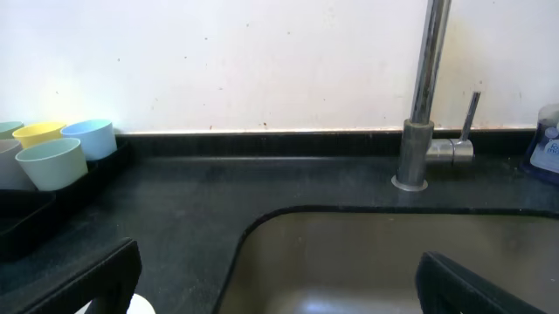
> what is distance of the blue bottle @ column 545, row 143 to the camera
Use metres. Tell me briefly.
Roughly 0.369 metres.
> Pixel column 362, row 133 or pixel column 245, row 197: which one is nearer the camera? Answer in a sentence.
That would be pixel column 245, row 197.
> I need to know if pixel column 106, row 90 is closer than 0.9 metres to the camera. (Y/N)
Y
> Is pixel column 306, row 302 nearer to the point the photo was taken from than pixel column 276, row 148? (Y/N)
Y
